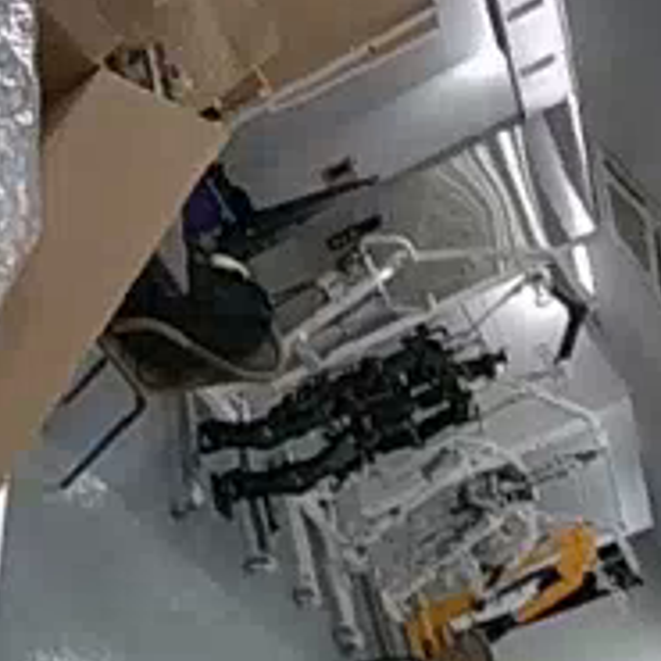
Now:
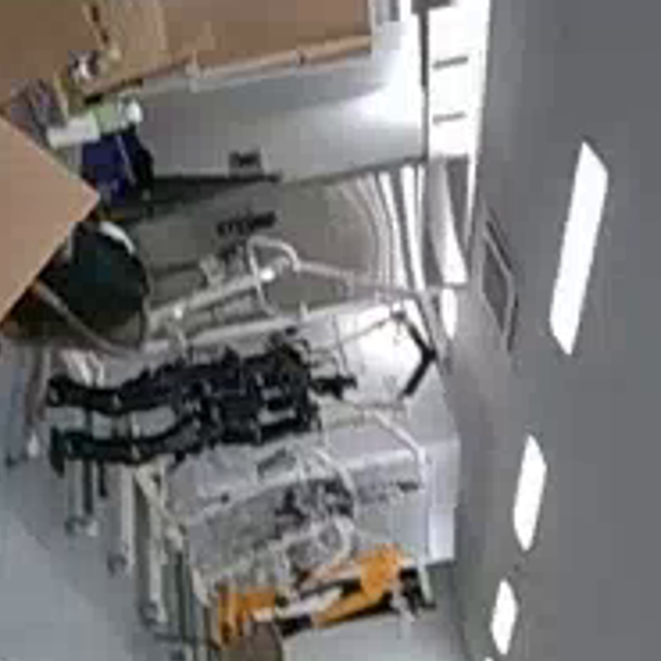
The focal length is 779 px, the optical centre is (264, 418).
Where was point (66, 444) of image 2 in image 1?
[227, 486]
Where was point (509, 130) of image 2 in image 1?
[608, 58]
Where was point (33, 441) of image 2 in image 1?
[196, 490]
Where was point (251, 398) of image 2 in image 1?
[400, 399]
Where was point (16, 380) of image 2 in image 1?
[166, 432]
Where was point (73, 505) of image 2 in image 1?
[247, 546]
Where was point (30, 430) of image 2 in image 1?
[190, 480]
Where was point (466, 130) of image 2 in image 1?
[559, 73]
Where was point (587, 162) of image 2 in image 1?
out of view
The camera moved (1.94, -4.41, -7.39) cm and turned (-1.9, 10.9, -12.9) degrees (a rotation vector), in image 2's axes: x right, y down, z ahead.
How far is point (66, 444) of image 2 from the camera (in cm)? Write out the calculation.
Match in image 1: (227, 486)
Lens distortion: small
Without the rotation = (227, 486) rotated by (1.9, -10.9, 12.9) degrees = (65, 435)
Parallax in y = 435 − 444 = -9 px, too small to triangulate
Depth ≈ 337.0 cm
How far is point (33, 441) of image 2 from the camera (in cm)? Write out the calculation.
Match in image 1: (196, 490)
Lens distortion: small
Without the rotation = (196, 490) rotated by (1.9, -10.9, 12.9) degrees = (32, 432)
Parallax in y = 432 − 441 = -9 px, too small to triangulate
Depth ≈ 307.4 cm
